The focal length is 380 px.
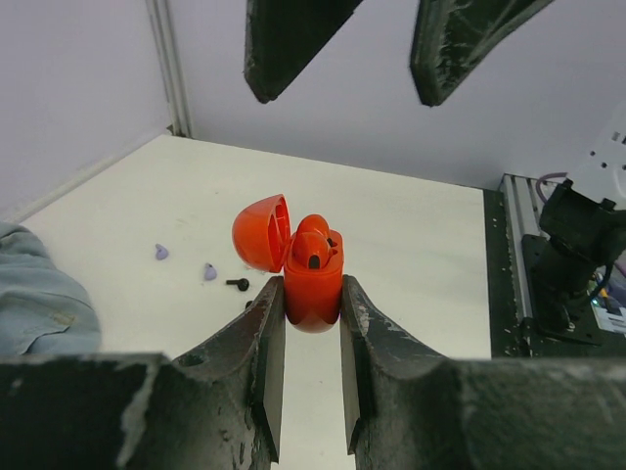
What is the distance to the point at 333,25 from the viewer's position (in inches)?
6.01

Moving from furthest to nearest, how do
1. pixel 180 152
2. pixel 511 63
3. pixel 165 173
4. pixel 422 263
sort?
pixel 180 152
pixel 165 173
pixel 511 63
pixel 422 263

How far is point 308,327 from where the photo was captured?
0.428 feet

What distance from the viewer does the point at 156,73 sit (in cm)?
82.0

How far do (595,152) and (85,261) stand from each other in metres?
0.641

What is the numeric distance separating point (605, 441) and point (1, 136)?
2.378ft

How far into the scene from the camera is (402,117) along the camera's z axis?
75.9 centimetres

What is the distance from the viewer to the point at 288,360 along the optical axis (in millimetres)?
414

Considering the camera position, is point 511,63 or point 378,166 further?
point 378,166

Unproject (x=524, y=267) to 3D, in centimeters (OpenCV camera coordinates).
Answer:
(29.2, 4.8, 53.8)

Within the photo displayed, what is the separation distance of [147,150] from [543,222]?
738 millimetres

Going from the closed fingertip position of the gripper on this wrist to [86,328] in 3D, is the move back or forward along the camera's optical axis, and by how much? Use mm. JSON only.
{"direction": "forward", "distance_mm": 267}

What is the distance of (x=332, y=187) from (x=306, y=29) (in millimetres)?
562

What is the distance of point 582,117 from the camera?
666 millimetres

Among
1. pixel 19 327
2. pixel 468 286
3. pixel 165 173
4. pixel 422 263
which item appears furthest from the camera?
pixel 165 173

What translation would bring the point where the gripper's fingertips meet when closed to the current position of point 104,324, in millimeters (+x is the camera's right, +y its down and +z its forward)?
(-248, 86, 293)

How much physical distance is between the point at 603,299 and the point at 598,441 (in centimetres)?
59.5

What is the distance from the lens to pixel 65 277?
451mm

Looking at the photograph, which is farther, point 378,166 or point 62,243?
point 378,166

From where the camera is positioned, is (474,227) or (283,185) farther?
(283,185)

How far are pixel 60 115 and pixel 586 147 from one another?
3.027 ft

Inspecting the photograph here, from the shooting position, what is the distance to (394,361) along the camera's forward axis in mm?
72

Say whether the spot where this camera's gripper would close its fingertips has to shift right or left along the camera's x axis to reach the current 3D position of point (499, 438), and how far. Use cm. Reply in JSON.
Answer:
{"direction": "right", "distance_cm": 1.7}

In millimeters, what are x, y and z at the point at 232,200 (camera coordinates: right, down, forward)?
(-150, -59, 659)

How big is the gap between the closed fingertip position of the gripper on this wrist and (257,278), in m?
0.373

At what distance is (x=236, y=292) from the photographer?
0.490 m

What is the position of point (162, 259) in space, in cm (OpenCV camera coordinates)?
(-21.9, 3.6, 53.4)
